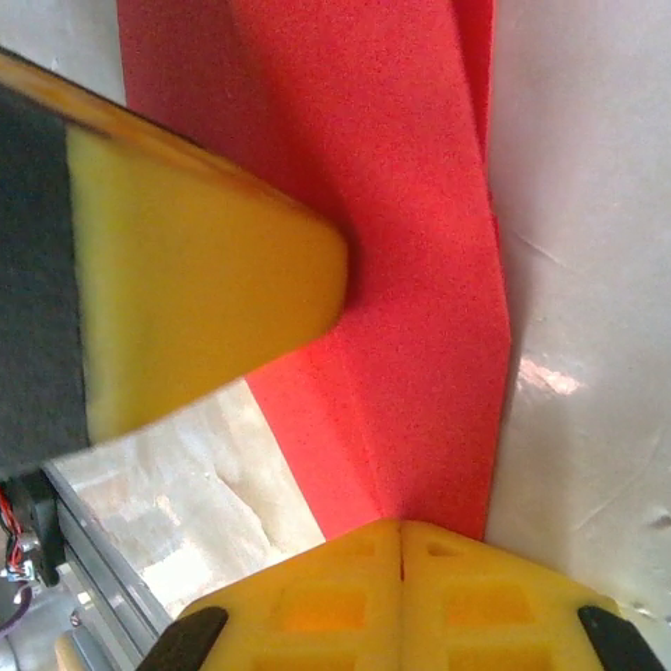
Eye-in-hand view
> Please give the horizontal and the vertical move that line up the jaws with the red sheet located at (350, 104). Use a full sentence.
Lining up the fingers on the red sheet means moving them 0.007 m to the left and 0.069 m up.
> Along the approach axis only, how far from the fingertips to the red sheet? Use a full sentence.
Moving straight along its axis, the tool tip reaches the level of the red sheet after 0.013 m.
